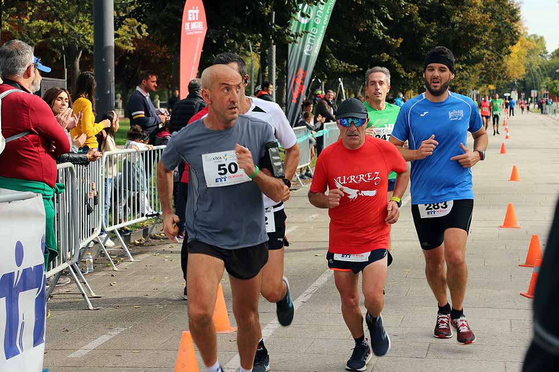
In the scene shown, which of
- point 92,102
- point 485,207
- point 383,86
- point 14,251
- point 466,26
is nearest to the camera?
point 14,251

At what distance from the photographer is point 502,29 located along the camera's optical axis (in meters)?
57.1

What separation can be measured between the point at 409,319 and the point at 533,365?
5921 millimetres

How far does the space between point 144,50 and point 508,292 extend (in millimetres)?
47973

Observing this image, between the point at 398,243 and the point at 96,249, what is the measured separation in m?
3.89

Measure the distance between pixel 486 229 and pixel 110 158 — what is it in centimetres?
554

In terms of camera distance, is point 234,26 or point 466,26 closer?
point 234,26

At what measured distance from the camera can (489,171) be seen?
2258 cm

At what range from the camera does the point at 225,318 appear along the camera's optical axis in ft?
24.2

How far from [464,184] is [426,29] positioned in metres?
31.9

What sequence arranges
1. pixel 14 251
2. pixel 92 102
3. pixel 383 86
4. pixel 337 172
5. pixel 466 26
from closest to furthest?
pixel 14 251 < pixel 337 172 < pixel 383 86 < pixel 92 102 < pixel 466 26

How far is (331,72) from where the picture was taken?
31.4 meters

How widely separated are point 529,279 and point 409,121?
3024mm

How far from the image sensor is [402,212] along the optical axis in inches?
588

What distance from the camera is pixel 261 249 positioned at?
5.21 m

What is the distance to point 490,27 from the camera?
144ft

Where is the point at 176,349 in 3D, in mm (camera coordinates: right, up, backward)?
(-780, -1243, -6776)

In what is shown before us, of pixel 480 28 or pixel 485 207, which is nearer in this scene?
pixel 485 207

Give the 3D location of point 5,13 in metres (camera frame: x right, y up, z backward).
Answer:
(-10.64, 6.69, -34.35)

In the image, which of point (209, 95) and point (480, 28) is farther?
point (480, 28)

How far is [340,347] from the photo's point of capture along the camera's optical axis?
21.8ft

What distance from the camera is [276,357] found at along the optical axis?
6.45m

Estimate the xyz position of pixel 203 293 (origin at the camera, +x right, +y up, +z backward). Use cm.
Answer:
(-42, -60, -497)
